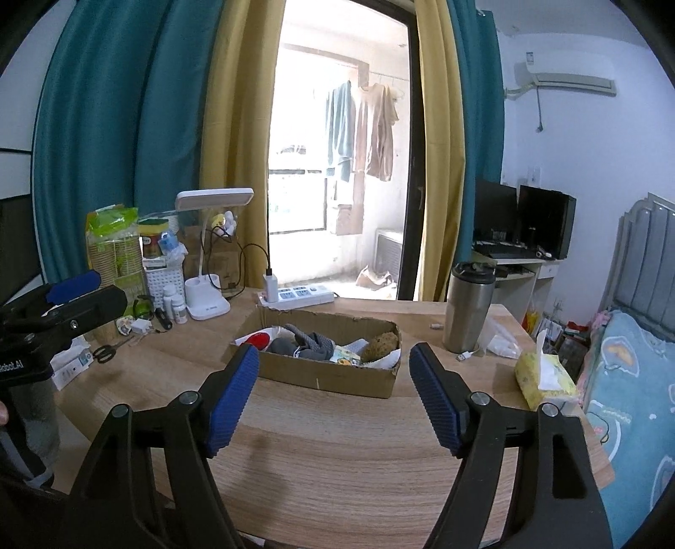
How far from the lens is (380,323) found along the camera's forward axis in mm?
450

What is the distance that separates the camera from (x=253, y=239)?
2.523 feet

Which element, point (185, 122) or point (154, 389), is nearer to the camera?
point (154, 389)

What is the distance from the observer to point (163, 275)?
1.749ft

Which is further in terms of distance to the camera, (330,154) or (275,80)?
(330,154)

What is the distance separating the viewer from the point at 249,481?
21.9cm

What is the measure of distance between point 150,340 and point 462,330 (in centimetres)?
63.5

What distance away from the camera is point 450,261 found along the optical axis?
1125 millimetres

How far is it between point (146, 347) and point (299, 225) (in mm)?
2264

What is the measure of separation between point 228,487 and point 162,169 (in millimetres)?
834

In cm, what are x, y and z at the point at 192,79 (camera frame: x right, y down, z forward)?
(-45.4, -63.5, 56.7)

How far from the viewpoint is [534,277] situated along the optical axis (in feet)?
4.271

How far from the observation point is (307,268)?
8.954ft

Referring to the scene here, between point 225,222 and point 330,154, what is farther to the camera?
point 330,154

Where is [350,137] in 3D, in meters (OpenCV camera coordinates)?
(0.118, -0.918, 1.555)

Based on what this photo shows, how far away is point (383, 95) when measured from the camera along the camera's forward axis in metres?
1.540

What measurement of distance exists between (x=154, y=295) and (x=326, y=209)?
2266 mm

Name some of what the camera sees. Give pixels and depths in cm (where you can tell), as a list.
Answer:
- brown plush (382,344): 38.4 cm
- steel tumbler (468,306): 41.5 cm
- cardboard box (321,359)
